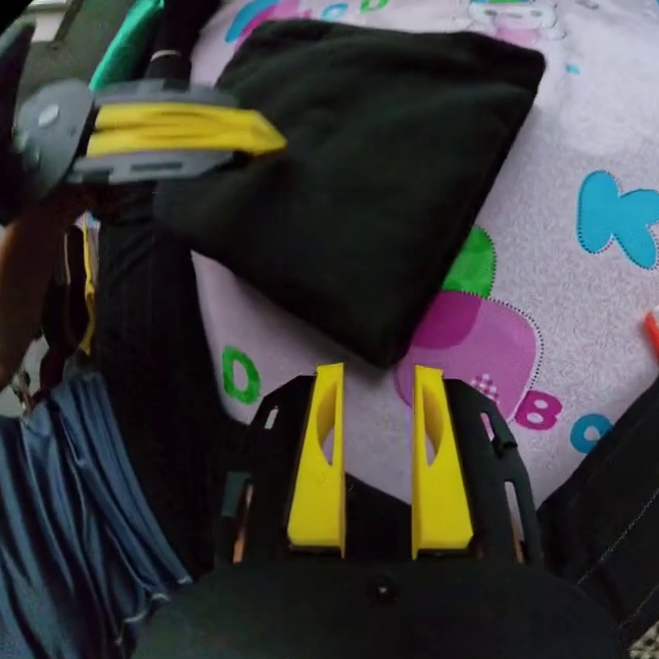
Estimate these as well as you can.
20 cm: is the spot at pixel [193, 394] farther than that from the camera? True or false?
true
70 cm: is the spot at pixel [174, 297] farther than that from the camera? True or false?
false
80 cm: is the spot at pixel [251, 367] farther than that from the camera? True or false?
false
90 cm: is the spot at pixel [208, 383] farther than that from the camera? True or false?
false
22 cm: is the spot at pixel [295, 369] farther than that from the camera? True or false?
true
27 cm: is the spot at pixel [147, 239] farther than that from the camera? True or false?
true
